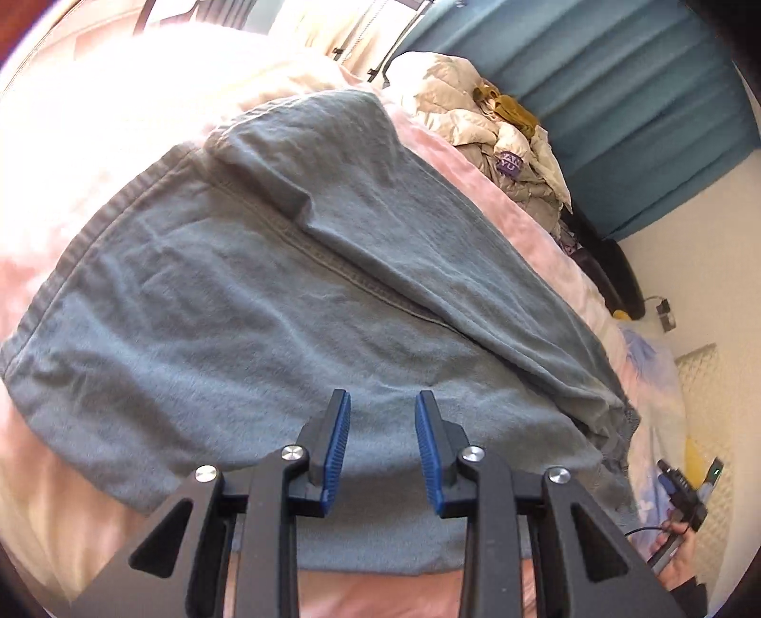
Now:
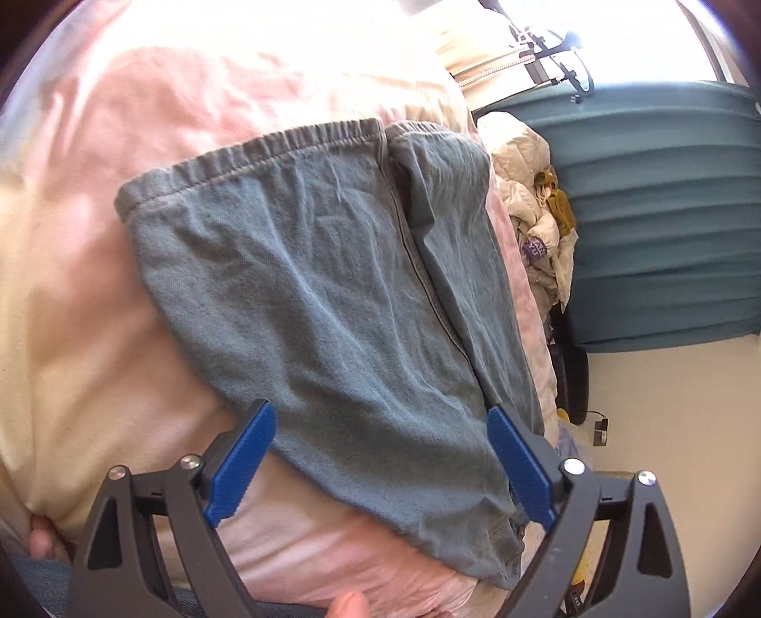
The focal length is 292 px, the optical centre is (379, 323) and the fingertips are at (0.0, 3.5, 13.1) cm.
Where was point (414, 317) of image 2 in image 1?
[336, 317]
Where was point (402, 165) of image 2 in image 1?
[234, 164]
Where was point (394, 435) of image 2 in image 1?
[348, 477]
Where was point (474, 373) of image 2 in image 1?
[467, 339]
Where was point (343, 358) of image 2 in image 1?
[216, 423]
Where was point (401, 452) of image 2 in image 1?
[377, 489]
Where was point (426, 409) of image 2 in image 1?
[396, 422]
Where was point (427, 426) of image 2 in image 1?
[397, 447]
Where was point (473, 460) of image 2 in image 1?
[509, 444]
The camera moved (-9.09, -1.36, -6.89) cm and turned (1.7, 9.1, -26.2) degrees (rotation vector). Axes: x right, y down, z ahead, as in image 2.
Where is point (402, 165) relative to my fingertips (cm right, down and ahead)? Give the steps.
Same point in image 1: (234, 164)
Lens distortion: too large to triangulate
Depth ≈ 23.3 cm
Right of the camera ≈ 2.0 cm
Down from the camera ≈ -14.1 cm
From the fingertips = (right, down, depth) - fingertips = (2.0, -14.1, 23.3) - (0.0, 3.5, 13.1) = (2.0, -17.6, 10.2) cm
Would the fingertips close on that exact spot? no
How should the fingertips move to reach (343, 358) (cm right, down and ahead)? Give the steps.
Same point in image 1: (216, 423)
Lens distortion: too large to triangulate
Depth ≈ 18.0 cm
Right of the camera = (x - centre x) × depth / focal length = (343 - 379) × 18.0 / 292 = -2.2 cm
Down from the camera = (y - centre y) × depth / focal length = (358 - 323) × 18.0 / 292 = 2.2 cm
From the fingertips = (right, down, depth) - fingertips = (-2.2, 2.2, 18.0) - (0.0, 3.5, 13.1) = (-2.2, -1.3, 4.9) cm
Would the fingertips close on that exact spot? no
